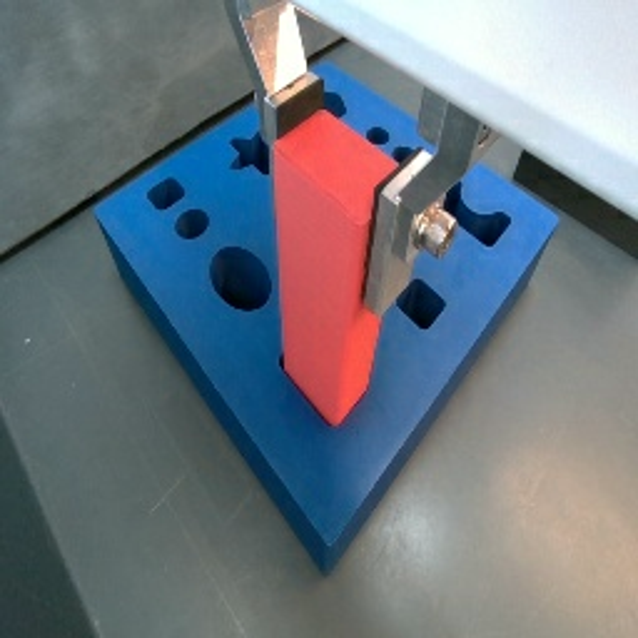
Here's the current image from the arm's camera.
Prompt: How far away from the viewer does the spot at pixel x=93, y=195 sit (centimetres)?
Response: 35.0 cm

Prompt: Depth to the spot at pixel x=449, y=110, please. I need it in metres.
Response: 0.101 m

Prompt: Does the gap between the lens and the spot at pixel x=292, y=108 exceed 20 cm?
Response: no

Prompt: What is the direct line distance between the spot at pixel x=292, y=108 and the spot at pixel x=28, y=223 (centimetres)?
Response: 29.2 cm

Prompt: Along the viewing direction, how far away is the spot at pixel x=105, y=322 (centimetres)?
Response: 28.6 cm

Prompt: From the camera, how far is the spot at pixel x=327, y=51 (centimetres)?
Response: 48.1 cm

